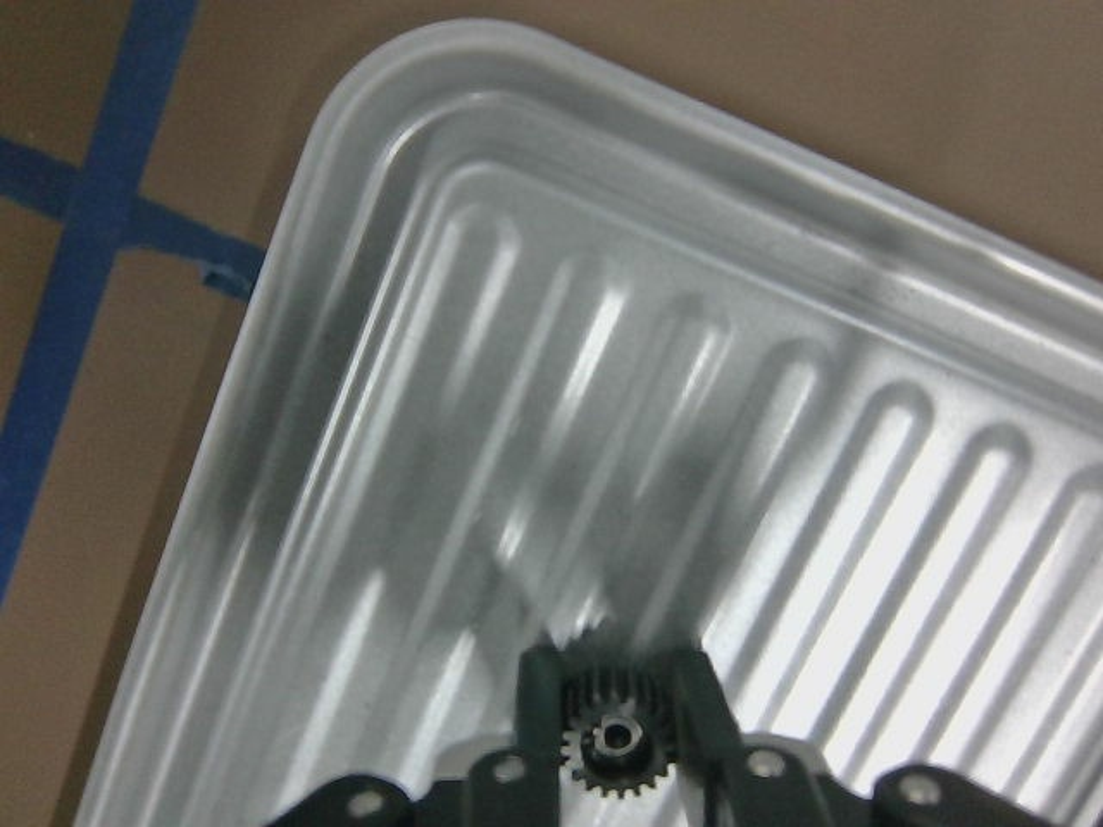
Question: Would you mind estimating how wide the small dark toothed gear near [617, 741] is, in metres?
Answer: 0.016m

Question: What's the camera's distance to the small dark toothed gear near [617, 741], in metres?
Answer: 0.143m

